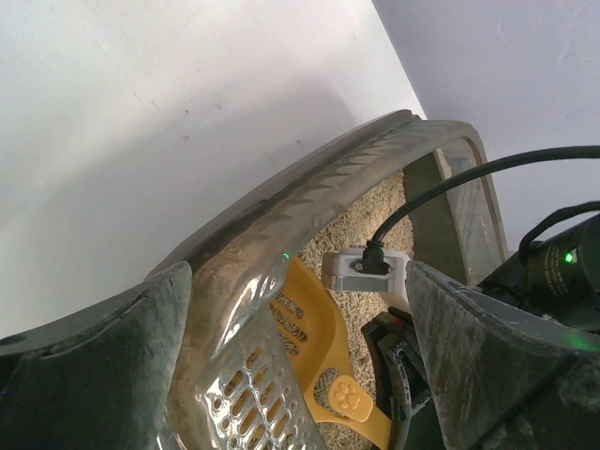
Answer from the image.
the spot at column 190, row 203 vs the spot at column 31, row 197, which is further away

The spot at column 190, row 203

Distance from camera to the spot at column 98, row 45: does it exceed 40 cm? (yes/no)

No

Find out if the spot at column 142, row 19 is farther than 28 cm from the camera
(yes/no)

No

How far does the camera sit from the spot at column 169, row 207? No need to be exact.

22 cm

How far is the spot at column 142, row 19 to the spot at column 155, row 193? No need to be exact.

10 cm

Which is at less depth: the spot at column 155, row 193 or the spot at column 187, row 342?

The spot at column 187, row 342

